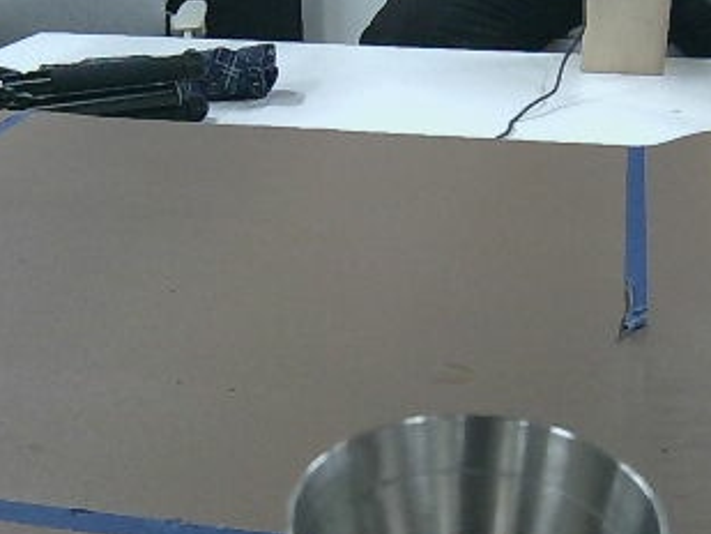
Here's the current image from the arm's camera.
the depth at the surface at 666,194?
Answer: 22.4in
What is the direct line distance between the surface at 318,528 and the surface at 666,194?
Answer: 18.4in
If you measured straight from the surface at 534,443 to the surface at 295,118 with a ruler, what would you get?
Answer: 37.5in
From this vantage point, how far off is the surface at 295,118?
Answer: 42.7in
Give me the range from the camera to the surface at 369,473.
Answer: 5.9in
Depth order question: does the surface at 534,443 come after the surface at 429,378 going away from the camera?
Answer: no
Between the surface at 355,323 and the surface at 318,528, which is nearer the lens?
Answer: the surface at 318,528
